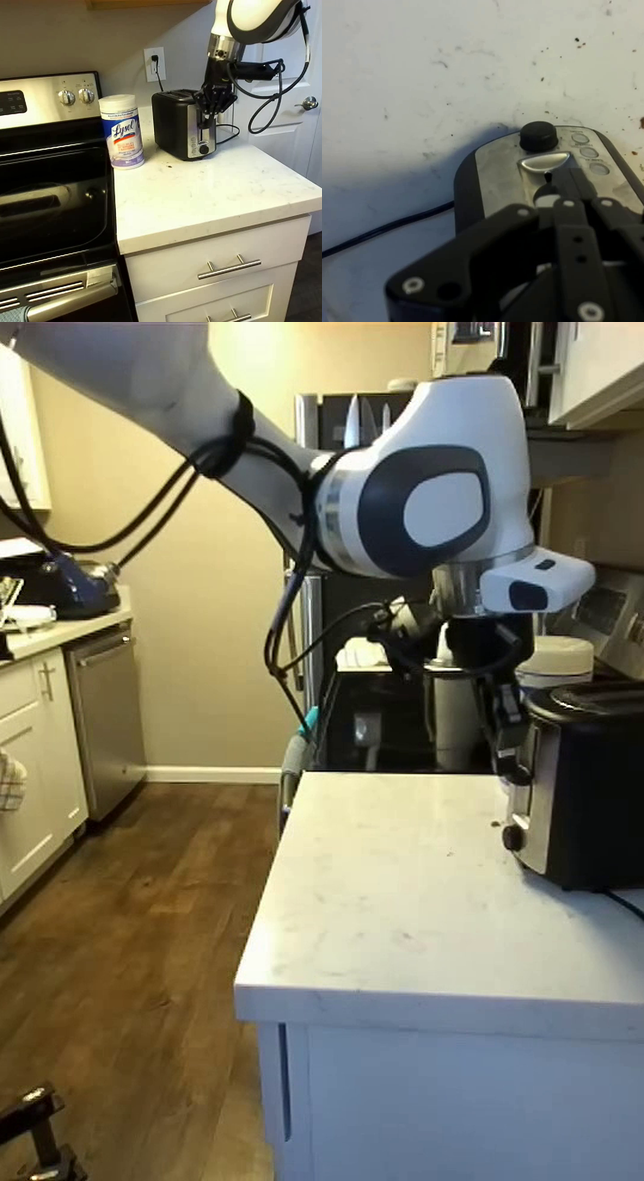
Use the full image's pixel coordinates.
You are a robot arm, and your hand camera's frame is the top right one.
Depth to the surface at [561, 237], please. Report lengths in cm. ~9.7 centimeters
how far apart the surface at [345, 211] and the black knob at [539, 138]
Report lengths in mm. ~199 millimeters
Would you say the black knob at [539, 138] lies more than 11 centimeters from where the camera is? Yep
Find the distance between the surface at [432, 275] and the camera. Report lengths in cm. ~9.1 centimeters
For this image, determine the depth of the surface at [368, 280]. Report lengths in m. ~0.374 meters
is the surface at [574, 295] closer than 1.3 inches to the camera Nope
